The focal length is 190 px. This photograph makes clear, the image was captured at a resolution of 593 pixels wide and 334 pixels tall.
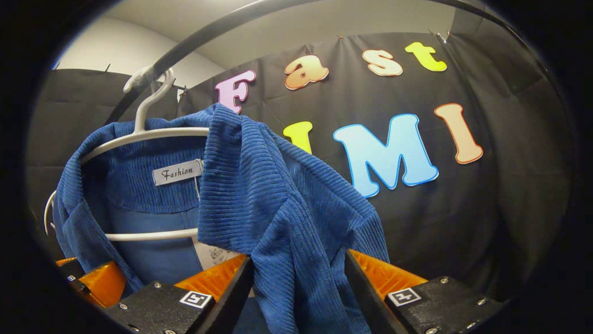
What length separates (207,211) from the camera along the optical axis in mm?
117

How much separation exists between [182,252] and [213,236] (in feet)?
0.181

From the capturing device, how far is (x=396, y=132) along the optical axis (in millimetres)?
593

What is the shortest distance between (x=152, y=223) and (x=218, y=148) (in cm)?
9.8

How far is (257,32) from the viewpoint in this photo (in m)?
1.619

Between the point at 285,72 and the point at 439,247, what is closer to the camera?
the point at 439,247

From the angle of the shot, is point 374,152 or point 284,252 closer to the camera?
point 284,252

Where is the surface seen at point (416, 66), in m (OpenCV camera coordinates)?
(0.564, -0.541, 0.620)

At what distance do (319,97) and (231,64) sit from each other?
2201 mm

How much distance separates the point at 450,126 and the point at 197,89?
1.382 meters

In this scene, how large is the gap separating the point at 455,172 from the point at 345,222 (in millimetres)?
630

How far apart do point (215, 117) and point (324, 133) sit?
1.953ft

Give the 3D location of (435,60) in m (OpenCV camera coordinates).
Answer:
(0.691, -0.609, 0.583)

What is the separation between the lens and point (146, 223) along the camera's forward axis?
11.6cm

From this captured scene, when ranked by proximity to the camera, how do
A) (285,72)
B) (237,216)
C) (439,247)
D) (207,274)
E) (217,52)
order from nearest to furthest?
1. (207,274)
2. (237,216)
3. (439,247)
4. (285,72)
5. (217,52)

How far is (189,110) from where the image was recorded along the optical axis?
3.165 ft

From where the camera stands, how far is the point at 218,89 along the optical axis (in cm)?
93.1

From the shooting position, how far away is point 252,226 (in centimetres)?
12.5

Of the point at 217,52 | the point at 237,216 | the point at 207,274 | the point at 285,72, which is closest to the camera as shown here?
the point at 207,274

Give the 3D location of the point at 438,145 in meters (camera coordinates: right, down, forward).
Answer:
(0.515, -0.091, 0.529)

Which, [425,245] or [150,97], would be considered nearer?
[150,97]

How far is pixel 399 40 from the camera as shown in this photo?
2.217ft

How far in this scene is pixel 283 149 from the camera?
0.154m
